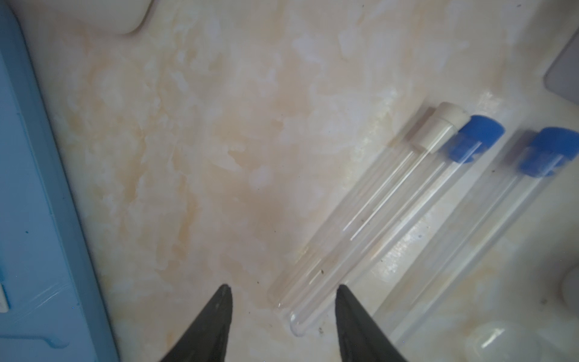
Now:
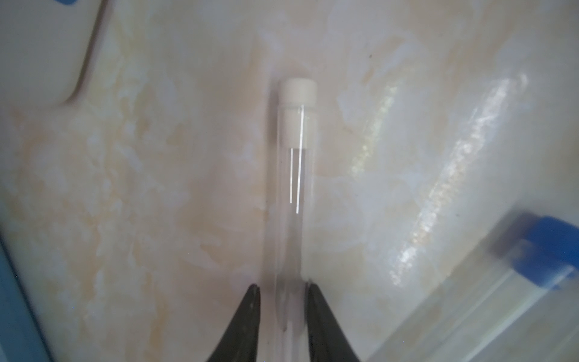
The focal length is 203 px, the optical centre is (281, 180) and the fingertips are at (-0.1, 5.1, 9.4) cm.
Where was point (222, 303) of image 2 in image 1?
[241, 199]
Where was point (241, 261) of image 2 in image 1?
[259, 164]
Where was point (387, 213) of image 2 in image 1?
[369, 122]
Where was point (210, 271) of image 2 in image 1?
[234, 173]
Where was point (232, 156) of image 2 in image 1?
[259, 79]
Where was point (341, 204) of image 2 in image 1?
[338, 117]
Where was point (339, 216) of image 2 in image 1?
[335, 125]
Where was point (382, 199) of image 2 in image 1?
[365, 114]
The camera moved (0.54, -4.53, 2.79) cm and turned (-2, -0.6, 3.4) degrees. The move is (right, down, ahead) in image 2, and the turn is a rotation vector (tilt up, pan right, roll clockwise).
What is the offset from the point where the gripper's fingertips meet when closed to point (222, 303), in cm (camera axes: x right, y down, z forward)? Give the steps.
In image 1: (241, 199)
Lens distortion: small
With the camera's turn undone = (241, 199) rotated by (2, 0.6, -3.4) degrees = (244, 194)
Parallax in y = 194 − 303 = -109 px
Pixels from centre = 194 − 180 = 14 px
Depth = (focal length × move down − pixels from centre × move ahead) ÷ parallax = (203 × (-4.53) − 14 × 2.79) ÷ (-109) = (-919.59 − 39.06) ÷ (-109) = -958.65 ÷ (-109) = 8.8 cm
Right of the camera ≈ -2.6 cm
Down from the camera ≈ 5.0 cm
From the fingertips = (right, down, depth) − fingertips = (-2.6, 5.0, 8.8) − (-0.1, 5.1, 9.4) = (-2.5, -0.1, -0.6) cm
Between the fingers? maybe
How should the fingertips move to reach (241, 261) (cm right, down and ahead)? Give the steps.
In image 1: (259, 164)
Lens distortion: small
With the camera's turn undone = (259, 164) rotated by (2, 0.6, -3.4) degrees = (260, 158)
Parallax in y = 158 − 261 = -103 px
Pixels from centre = 158 − 180 = -22 px
Depth = (focal length × move down − pixels from centre × move ahead) ÷ parallax = (203 × (-4.53) − (-22) × 2.79) ÷ (-103) = (-919.59 − (-61.38)) ÷ (-103) = -858.21 ÷ (-103) = 8.3 cm
Right of the camera ≈ -1.6 cm
Down from the camera ≈ 3.1 cm
From the fingertips = (right, down, depth) − fingertips = (-1.6, 3.1, 8.3) − (-0.1, 5.1, 9.4) = (-1.5, -2.0, -1.1) cm
Between the fingers? no
